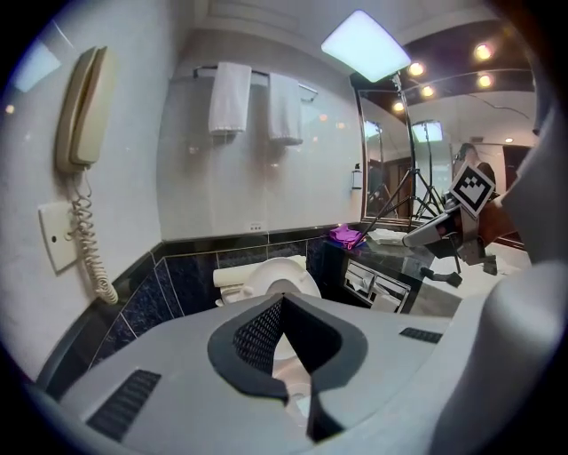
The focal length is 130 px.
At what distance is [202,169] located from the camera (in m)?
0.462

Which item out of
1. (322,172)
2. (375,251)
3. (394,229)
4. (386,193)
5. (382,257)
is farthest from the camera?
(386,193)

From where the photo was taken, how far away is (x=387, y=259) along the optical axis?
0.504 m

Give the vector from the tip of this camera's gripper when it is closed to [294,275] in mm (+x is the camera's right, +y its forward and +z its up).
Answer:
(40, 379, -134)

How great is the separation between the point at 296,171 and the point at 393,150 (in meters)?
1.162

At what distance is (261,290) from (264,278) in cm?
4.1

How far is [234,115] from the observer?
383 millimetres

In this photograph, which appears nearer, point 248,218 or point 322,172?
point 248,218

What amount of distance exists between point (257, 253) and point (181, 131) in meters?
0.624

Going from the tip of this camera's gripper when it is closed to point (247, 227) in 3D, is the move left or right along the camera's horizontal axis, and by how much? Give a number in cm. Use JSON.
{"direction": "left", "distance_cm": 15.9}

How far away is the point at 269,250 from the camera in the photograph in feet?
2.116

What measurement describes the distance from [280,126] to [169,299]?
0.844 metres

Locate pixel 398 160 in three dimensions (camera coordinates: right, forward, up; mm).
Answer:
(1140, 978, 634)

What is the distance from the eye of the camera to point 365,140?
785 mm

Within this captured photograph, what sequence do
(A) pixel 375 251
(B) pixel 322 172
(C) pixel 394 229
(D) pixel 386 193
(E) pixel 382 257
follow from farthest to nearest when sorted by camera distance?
(D) pixel 386 193 → (C) pixel 394 229 → (B) pixel 322 172 → (A) pixel 375 251 → (E) pixel 382 257

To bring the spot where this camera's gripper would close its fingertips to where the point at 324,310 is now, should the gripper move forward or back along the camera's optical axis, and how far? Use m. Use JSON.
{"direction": "back", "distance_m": 0.034}

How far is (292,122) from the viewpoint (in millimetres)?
469

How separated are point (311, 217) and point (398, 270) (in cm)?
47.1

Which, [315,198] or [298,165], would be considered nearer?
[298,165]

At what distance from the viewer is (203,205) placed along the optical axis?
49.2 centimetres

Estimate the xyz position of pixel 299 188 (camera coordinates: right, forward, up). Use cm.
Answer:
(9.0, 65.2, 18.4)

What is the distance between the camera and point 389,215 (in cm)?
83.2

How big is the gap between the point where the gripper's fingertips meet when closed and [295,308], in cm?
2.3

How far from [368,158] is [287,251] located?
914mm

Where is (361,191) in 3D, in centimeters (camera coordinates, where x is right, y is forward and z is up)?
(57.0, 85.6, 24.3)

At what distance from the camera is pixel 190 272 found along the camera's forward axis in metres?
0.508
